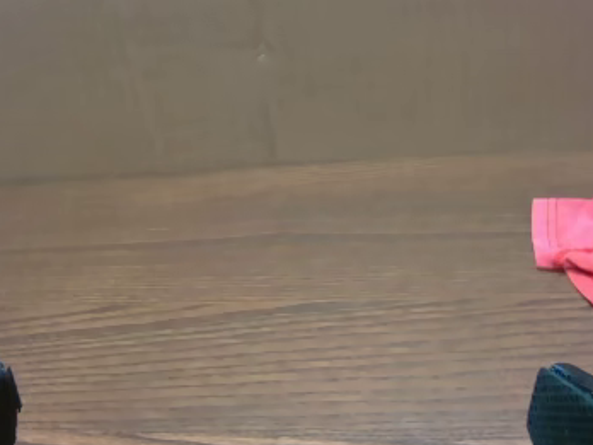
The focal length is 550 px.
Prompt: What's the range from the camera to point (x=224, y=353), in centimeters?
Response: 37.7 centimeters.

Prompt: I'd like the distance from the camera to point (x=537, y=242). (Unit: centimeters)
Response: 44.3 centimeters.

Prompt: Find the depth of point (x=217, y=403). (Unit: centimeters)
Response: 34.0 centimeters.

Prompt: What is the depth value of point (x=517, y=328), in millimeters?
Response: 369 millimeters.

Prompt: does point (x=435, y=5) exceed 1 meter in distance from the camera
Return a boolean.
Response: False

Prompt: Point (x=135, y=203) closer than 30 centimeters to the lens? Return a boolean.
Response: False

